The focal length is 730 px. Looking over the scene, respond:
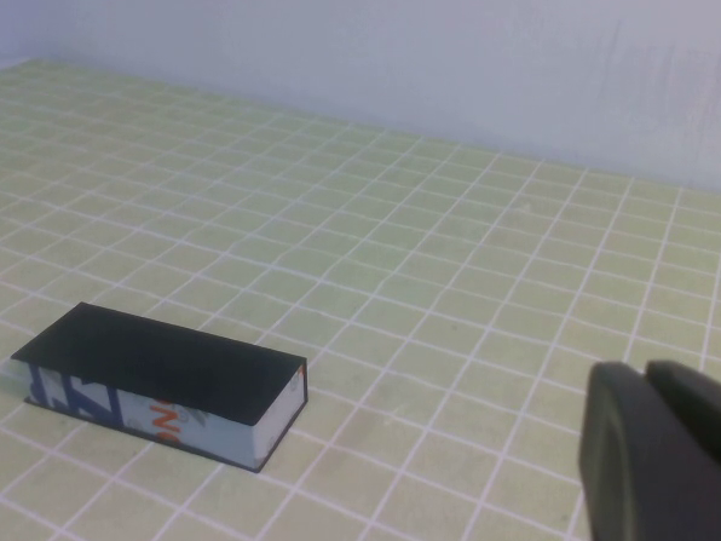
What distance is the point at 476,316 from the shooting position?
0.595m

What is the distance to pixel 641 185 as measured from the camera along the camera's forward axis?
0.815m

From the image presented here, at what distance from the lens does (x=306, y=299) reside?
24.13 inches

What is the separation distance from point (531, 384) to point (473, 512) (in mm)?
129

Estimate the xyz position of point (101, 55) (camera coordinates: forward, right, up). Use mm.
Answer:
(1092, -379, 315)

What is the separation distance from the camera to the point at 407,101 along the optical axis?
2.885ft

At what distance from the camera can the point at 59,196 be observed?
0.776m

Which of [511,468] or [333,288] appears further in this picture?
[333,288]

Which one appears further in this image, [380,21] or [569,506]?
[380,21]

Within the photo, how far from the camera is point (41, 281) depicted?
634 millimetres

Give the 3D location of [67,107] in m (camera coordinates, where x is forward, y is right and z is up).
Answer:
(1.010, -0.397, 0.221)

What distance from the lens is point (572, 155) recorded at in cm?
81.5

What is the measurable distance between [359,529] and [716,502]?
36.2 cm

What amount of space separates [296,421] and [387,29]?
52.2 centimetres

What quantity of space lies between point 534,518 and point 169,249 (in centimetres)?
41.3

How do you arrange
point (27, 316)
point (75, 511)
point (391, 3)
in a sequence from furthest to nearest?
point (391, 3) → point (27, 316) → point (75, 511)

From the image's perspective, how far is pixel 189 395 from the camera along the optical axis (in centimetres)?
42.8

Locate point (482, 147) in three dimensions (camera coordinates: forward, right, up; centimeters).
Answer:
(86.1, 14.2, 14.4)

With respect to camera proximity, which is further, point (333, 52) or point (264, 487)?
point (333, 52)

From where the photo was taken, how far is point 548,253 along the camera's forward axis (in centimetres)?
68.5

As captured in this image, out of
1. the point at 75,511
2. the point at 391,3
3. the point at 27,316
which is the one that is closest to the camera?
the point at 75,511

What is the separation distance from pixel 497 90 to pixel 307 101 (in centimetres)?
25.7

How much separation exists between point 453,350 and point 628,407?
18.16 inches
